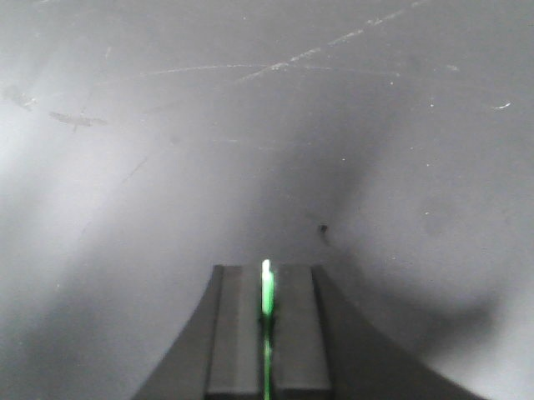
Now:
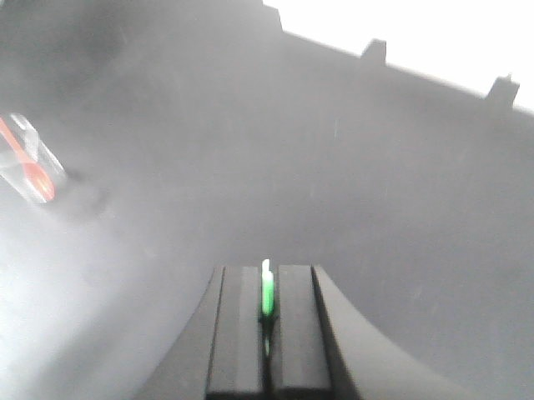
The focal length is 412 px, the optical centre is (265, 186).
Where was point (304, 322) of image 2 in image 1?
moved
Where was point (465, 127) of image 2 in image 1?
out of view
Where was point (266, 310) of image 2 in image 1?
moved
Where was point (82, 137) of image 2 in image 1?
out of view
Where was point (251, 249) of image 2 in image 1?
[205, 65]
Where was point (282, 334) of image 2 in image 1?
moved
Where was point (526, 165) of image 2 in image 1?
out of view
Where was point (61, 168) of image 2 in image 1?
out of view
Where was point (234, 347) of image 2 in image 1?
moved
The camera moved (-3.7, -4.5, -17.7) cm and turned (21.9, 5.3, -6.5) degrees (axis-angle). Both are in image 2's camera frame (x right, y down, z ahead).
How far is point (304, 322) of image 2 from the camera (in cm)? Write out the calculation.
In image 1: it moved, so can't triangulate
Depth: about 9.2 cm
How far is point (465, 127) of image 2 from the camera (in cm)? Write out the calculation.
In image 1: out of view, so can't triangulate
Depth: about 47.5 cm
